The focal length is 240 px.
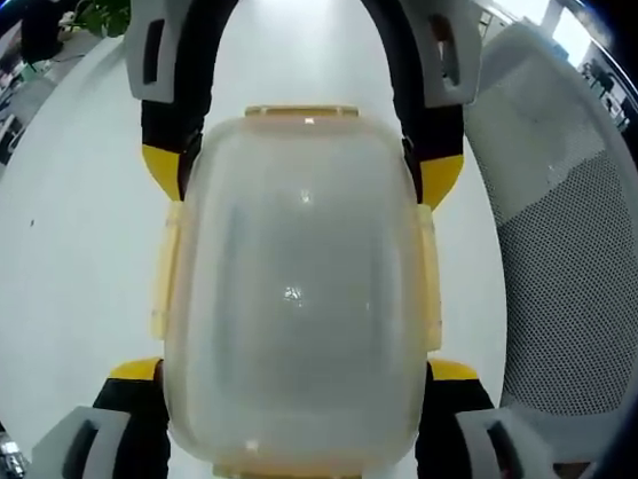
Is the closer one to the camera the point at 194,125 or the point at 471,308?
the point at 194,125

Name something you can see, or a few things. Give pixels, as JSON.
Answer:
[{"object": "white desk", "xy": [71, 258]}, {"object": "grey mesh-backed chair", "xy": [569, 282]}]

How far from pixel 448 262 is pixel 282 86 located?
9.37 inches

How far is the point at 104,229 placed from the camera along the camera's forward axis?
0.16m

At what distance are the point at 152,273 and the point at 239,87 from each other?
216mm

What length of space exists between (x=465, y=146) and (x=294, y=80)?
0.656 ft

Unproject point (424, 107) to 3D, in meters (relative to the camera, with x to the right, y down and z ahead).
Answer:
(0.040, -0.050, 0.075)

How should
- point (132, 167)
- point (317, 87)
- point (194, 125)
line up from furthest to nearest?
point (317, 87) > point (132, 167) > point (194, 125)

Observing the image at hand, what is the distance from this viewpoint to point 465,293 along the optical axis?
15.8 cm

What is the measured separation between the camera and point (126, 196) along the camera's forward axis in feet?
0.58

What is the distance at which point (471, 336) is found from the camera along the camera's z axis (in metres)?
0.15

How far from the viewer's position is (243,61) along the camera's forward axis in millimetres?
248

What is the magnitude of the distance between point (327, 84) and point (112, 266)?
282 mm

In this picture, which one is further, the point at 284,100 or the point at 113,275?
the point at 284,100

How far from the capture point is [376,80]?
0.24m

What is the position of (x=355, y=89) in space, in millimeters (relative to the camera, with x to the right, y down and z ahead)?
(43, -164, 229)

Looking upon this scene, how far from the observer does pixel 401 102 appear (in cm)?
7.9

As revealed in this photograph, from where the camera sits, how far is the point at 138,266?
155 mm
